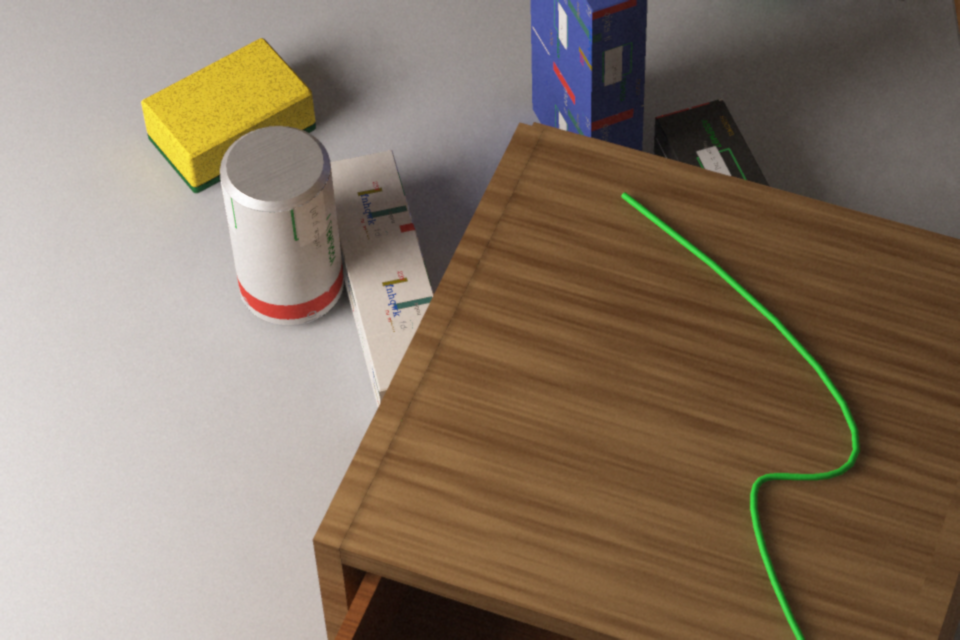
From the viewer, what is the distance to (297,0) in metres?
1.788

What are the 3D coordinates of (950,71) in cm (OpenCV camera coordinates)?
(31.4, -16.6, 173.3)

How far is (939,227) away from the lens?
1.655 meters

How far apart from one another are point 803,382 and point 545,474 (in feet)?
0.477

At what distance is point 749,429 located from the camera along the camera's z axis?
52.42 inches

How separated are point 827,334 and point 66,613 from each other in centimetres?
47.3

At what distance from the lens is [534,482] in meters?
1.316

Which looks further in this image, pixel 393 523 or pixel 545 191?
pixel 545 191

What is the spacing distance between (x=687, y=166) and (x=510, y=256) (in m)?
0.116

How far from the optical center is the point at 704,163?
64.79 inches

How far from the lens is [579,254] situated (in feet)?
4.600

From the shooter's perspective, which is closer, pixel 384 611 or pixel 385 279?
pixel 384 611

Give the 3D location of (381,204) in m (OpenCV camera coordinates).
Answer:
(-0.062, -0.073, 1.631)

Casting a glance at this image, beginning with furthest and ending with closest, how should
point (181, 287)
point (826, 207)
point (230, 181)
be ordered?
point (181, 287) > point (230, 181) > point (826, 207)

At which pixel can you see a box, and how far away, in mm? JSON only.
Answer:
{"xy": [380, 261], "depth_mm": 1604}

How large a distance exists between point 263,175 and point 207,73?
7.31 inches

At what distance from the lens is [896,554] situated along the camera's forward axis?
4.215 feet

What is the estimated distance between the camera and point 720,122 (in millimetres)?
1666
